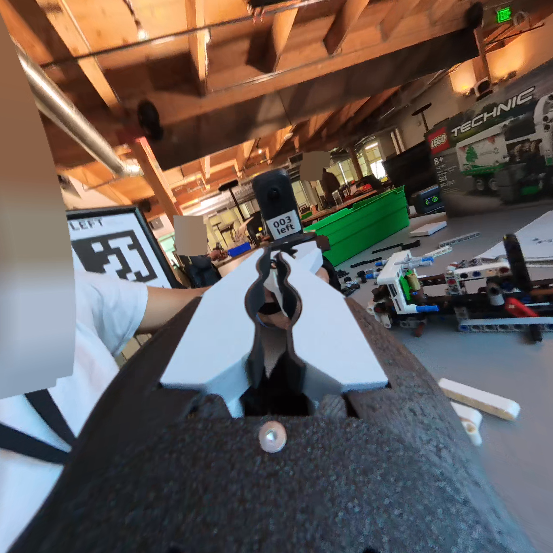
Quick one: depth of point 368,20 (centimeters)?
385.5 cm.
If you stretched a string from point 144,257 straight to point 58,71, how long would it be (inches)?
141.6 in
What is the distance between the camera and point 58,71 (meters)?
2.587 m from the camera.
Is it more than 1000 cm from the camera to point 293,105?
No.
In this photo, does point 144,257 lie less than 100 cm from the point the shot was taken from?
Yes.
